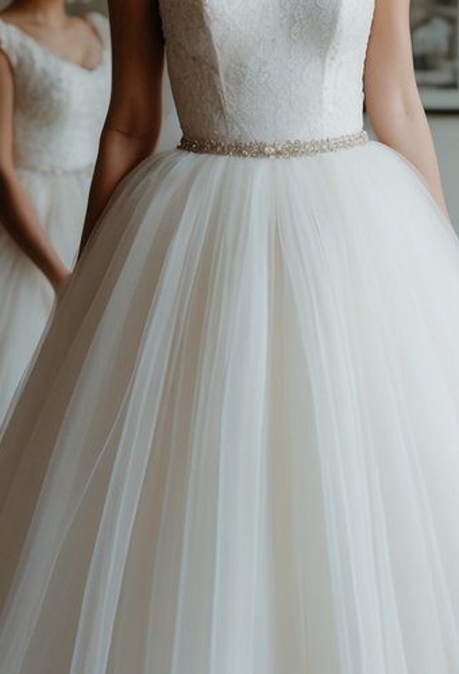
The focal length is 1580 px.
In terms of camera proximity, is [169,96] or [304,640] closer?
[304,640]

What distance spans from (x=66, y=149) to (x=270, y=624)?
95 centimetres

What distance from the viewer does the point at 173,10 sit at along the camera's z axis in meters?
2.33

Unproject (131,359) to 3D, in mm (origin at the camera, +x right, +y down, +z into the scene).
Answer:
(-132, 30, 2140)

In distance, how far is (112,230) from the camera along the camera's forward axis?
229cm

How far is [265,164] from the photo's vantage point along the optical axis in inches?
88.4

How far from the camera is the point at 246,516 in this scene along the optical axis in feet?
6.57

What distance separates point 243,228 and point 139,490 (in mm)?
385

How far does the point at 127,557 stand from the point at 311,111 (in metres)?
0.70

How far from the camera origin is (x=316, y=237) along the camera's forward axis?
215 centimetres

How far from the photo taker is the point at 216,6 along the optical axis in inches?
89.5

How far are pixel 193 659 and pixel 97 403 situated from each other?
1.22 feet

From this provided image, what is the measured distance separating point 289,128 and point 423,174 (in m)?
0.26

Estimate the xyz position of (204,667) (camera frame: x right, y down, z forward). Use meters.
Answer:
(-0.03, 0.41, 1.97)

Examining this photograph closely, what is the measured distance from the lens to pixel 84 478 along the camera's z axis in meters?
2.10

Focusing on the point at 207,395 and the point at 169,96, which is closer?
the point at 207,395

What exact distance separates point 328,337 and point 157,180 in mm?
385

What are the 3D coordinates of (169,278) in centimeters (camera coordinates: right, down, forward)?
(-8, -8, 215)

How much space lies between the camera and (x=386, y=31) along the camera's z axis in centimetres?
240

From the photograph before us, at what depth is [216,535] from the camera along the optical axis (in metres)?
2.00

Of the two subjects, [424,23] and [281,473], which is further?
[424,23]
